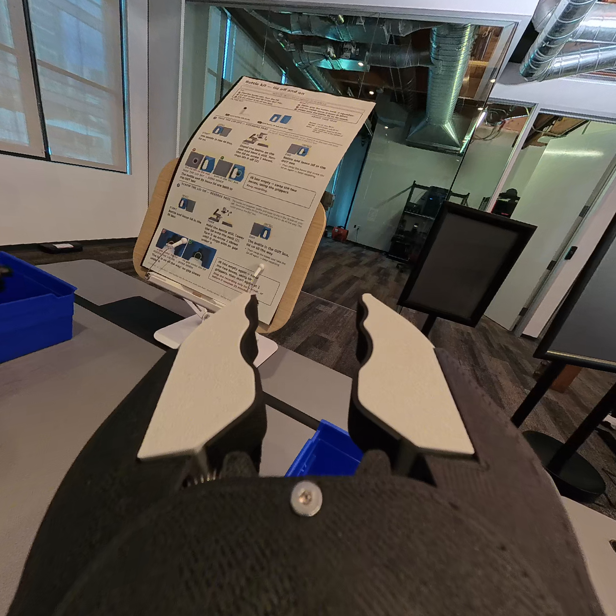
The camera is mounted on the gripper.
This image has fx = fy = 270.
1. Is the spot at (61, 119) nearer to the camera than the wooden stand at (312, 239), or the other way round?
wooden stand at (312, 239)
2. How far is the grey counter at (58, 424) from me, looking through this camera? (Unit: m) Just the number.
0.35
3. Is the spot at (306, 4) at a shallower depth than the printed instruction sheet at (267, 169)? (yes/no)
no
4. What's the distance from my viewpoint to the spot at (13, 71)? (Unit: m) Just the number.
2.07
